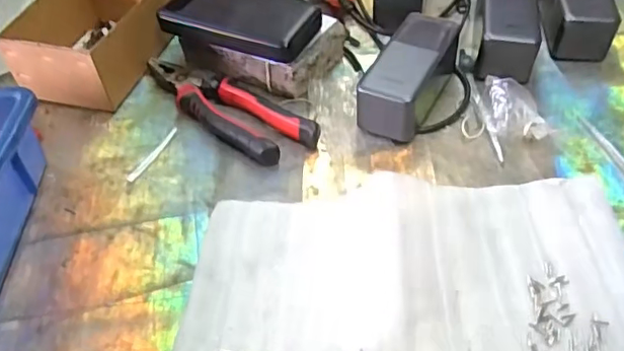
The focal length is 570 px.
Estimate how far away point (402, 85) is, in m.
0.510
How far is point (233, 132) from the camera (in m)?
0.539
